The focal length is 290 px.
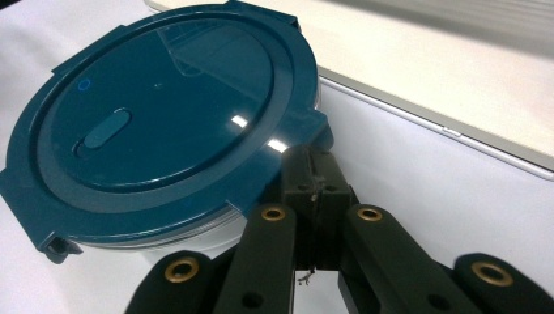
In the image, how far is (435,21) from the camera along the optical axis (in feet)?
0.701

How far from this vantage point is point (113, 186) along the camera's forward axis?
100mm

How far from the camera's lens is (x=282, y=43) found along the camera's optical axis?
15.0 centimetres

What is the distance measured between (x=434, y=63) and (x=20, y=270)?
290 mm

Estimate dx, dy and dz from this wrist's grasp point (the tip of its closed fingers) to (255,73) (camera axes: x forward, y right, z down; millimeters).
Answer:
(22, -19, -46)

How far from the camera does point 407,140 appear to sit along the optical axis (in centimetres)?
17.7

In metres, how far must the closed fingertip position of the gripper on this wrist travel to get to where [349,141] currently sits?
0.081

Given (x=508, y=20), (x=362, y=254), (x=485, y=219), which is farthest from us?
(x=508, y=20)

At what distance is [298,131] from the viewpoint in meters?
0.104

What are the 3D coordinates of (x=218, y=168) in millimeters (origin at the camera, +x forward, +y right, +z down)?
(99, -20, 4)

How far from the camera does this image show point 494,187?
0.498 ft

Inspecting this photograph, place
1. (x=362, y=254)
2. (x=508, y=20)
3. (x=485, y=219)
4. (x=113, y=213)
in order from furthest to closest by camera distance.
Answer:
(x=508, y=20), (x=485, y=219), (x=113, y=213), (x=362, y=254)

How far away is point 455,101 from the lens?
0.558 ft

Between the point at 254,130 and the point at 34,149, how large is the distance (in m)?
0.103

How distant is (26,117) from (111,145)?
0.217ft

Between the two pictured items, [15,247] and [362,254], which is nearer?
[362,254]

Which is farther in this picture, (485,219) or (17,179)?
(485,219)

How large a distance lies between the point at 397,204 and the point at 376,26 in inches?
5.72

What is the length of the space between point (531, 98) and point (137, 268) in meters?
0.243

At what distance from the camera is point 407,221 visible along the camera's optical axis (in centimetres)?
14.9

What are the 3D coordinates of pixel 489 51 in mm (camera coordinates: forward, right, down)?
(188, 142, -70)

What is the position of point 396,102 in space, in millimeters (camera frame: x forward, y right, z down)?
(184, 78, -35)

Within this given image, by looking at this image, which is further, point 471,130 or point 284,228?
point 471,130

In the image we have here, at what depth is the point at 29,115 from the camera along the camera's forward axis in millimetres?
143

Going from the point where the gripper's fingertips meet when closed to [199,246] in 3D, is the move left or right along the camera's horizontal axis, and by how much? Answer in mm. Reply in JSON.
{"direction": "left", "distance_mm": 36}

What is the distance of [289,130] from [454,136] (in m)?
0.121

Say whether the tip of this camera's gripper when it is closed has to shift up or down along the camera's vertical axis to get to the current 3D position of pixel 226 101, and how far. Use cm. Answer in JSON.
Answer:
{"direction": "up", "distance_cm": 3.0}
